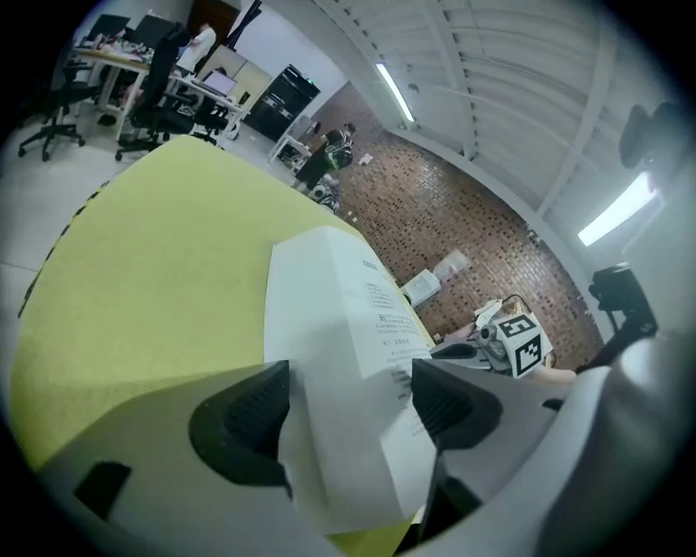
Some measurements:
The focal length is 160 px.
Camera distance of the surface at (250, 152)?
=> 265 cm
Which is closer: the surface at (376, 163), the surface at (463, 178)?
=> The surface at (463, 178)
checking depth order, the surface at (447, 297) or the surface at (323, 183) nearer the camera?
=> The surface at (447, 297)
Please give distance of the surface at (447, 297) from the surface at (323, 183).
=> 373 cm
Say the depth of the surface at (443, 185).
=> 247 cm
Distance, the surface at (443, 185) to the surface at (250, 152)?
=> 391 cm
Depth estimate for the surface at (473, 232), please.
=> 215 cm
